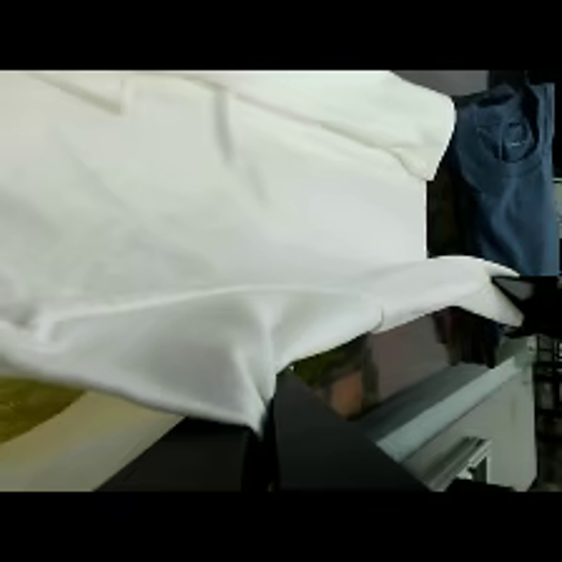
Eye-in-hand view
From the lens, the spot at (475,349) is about 89.0 cm away.
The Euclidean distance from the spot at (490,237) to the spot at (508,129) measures 15.0 cm.
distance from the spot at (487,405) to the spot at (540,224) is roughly 30.0 cm
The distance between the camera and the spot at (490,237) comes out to 83.2 cm.
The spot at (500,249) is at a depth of 83.9 cm.
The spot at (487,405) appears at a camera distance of 96.7 cm.
